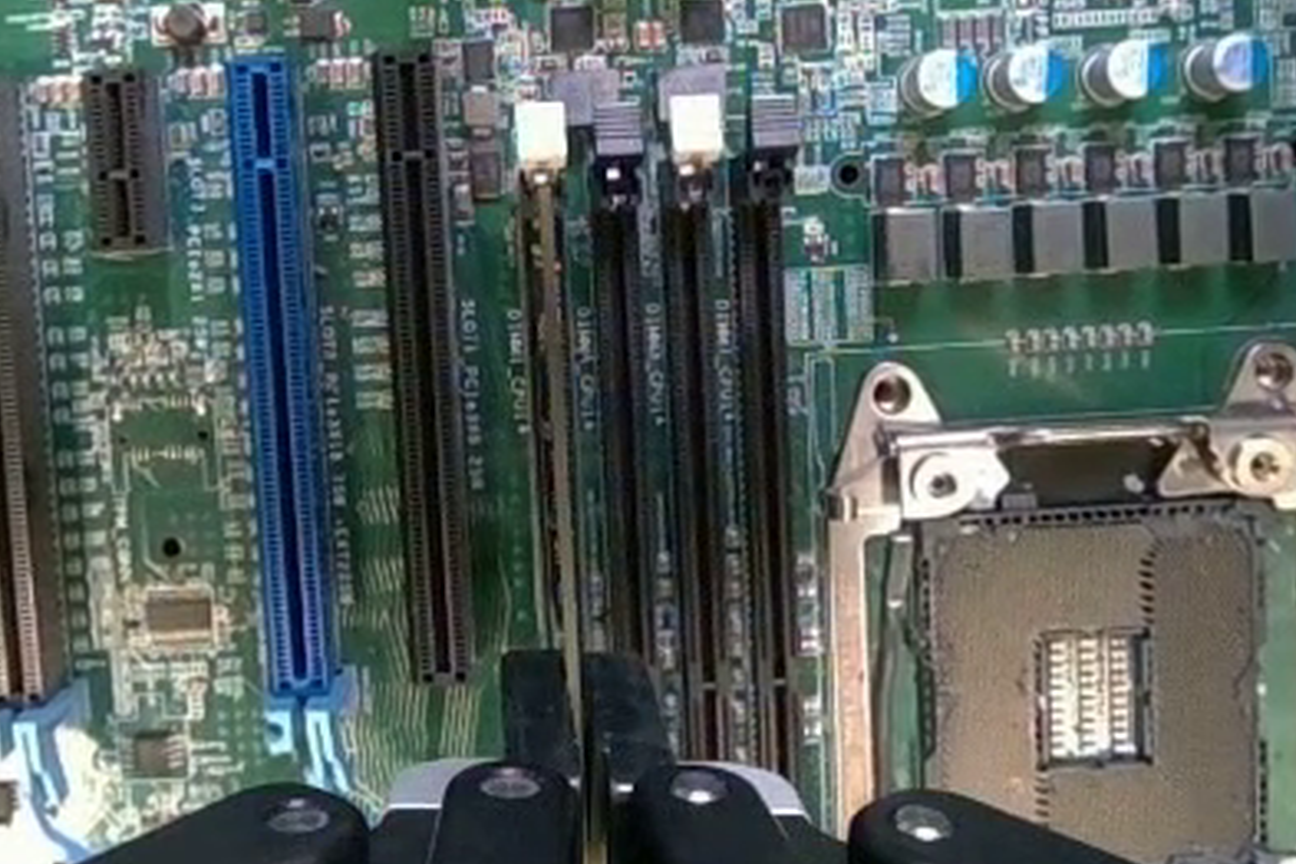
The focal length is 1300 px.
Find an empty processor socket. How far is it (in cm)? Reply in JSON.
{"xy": [1086, 674], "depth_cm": 19.2}
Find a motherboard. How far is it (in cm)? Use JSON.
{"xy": [183, 417], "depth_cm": 19.4}
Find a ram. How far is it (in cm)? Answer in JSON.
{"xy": [552, 413], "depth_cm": 18.9}
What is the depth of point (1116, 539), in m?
0.191
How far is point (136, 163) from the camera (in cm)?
18.3
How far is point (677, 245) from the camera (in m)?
0.187
